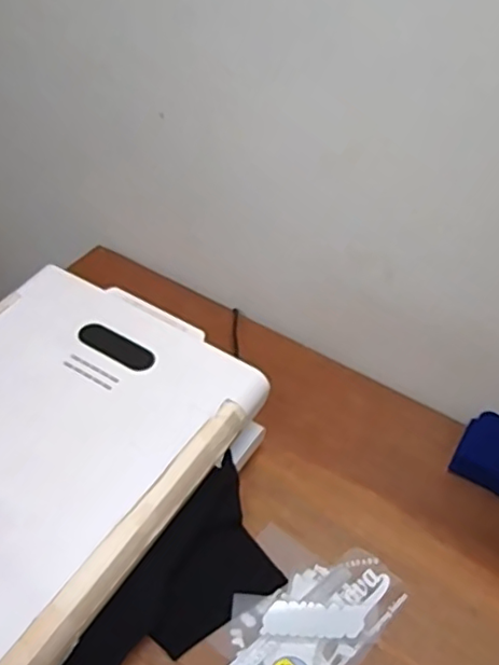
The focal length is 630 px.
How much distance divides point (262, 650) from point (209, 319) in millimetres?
608

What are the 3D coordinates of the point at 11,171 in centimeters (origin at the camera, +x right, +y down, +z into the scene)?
(-64.3, -41.6, 180.2)

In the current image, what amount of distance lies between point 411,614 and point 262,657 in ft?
0.713

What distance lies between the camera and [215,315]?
3.947ft

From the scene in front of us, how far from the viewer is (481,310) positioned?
42.77 inches

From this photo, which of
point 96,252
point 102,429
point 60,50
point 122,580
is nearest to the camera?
point 122,580

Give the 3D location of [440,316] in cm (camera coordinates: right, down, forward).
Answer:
(32.2, -2.0, 111.0)

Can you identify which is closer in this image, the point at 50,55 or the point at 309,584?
the point at 309,584

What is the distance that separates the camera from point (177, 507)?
743 mm

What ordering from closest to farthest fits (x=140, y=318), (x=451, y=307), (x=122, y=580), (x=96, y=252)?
1. (x=122, y=580)
2. (x=140, y=318)
3. (x=451, y=307)
4. (x=96, y=252)

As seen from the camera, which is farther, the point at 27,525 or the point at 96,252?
the point at 96,252

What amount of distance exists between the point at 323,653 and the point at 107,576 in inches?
12.56

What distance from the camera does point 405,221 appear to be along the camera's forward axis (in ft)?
3.695

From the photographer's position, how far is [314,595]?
826 millimetres

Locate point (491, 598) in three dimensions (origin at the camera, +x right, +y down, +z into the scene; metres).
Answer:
(0.343, 0.374, 0.847)

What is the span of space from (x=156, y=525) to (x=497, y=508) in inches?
21.65

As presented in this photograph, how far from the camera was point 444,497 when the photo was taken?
0.959 meters

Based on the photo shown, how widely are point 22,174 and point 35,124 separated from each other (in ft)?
0.472

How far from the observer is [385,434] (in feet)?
3.464

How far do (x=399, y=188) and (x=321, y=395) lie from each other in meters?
0.361

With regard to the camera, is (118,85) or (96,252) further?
(118,85)

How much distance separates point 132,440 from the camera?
2.558 ft

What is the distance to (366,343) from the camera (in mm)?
1166
